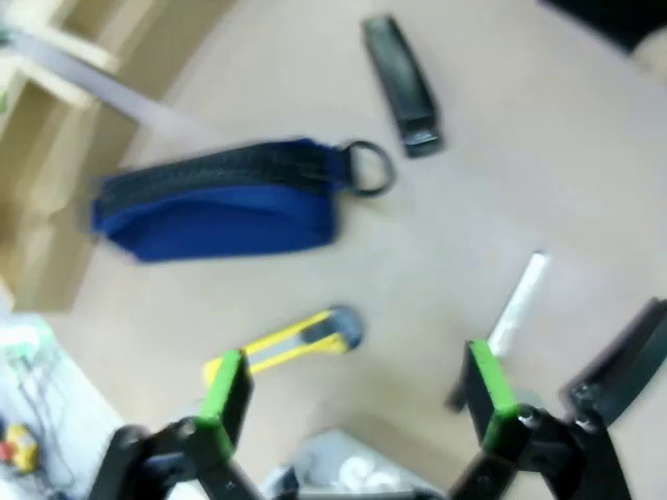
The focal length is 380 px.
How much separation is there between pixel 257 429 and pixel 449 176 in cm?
26.9

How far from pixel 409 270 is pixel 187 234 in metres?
0.178

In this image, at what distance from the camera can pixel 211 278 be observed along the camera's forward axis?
0.327m

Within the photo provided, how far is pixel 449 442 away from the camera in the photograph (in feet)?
0.891

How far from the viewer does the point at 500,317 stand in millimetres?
269

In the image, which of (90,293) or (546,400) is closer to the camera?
(546,400)

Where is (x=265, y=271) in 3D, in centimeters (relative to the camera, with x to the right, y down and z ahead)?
(-5.6, 1.1, 31.5)

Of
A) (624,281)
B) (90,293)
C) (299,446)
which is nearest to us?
(624,281)

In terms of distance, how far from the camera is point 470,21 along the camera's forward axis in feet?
0.943

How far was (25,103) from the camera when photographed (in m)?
0.334

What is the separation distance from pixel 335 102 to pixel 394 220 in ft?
0.378

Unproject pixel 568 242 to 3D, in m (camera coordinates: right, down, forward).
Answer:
(0.186, -0.013, 0.260)

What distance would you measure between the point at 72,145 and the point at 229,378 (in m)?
0.293

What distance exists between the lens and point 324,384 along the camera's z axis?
0.299 meters

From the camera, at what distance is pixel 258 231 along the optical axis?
10.79 inches

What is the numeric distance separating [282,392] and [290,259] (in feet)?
0.368

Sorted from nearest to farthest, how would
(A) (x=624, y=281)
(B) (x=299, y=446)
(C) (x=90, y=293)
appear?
(A) (x=624, y=281), (B) (x=299, y=446), (C) (x=90, y=293)

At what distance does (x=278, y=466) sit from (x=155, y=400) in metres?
0.141

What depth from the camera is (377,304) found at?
292 mm

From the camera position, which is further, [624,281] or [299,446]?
[299,446]

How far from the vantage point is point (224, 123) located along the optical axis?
33.2 centimetres

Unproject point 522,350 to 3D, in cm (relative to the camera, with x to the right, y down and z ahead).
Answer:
(14.7, 7.1, 26.3)

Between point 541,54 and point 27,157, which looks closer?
point 541,54
